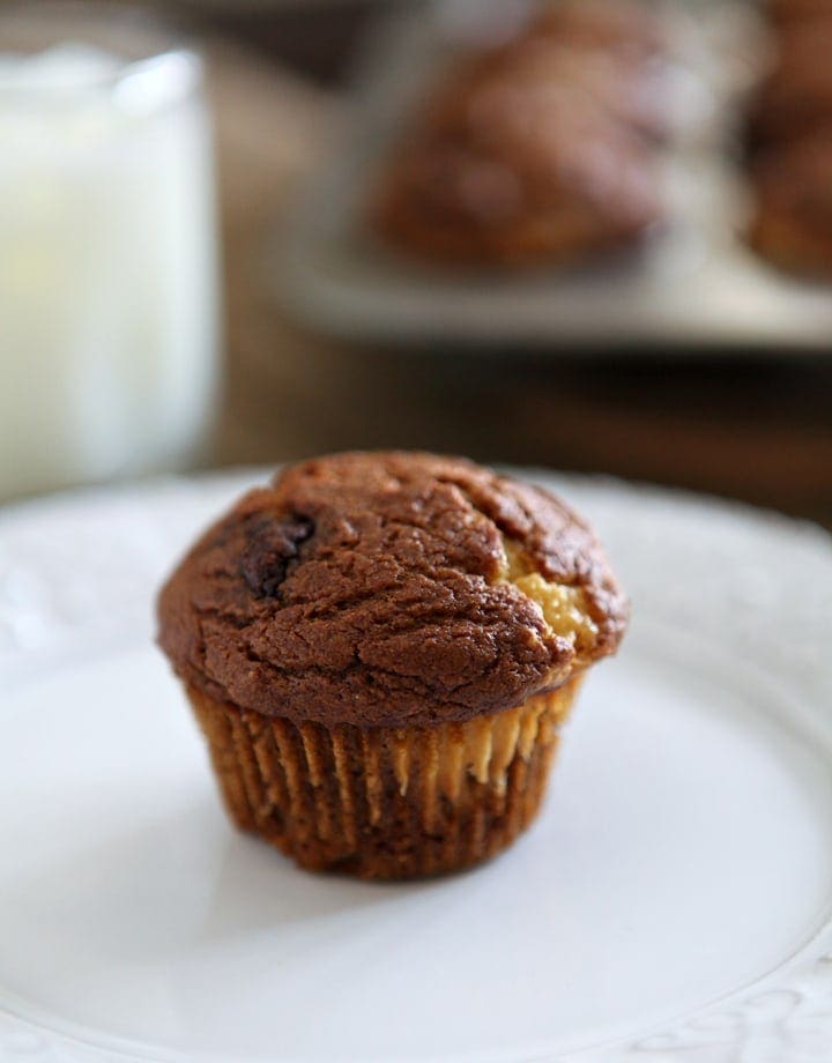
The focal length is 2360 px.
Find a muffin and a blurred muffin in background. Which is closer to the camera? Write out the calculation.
Muffin: pixel (387, 658), depth ≈ 33.5 cm
Blurred muffin in background: pixel (520, 183), depth ≈ 59.0 cm
Compare the depths: 33.5 < 59.0
Answer: muffin
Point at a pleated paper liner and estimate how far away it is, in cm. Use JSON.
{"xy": [386, 783], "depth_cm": 35.0}
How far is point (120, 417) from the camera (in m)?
0.512
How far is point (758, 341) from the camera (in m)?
0.526
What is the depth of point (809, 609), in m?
0.404
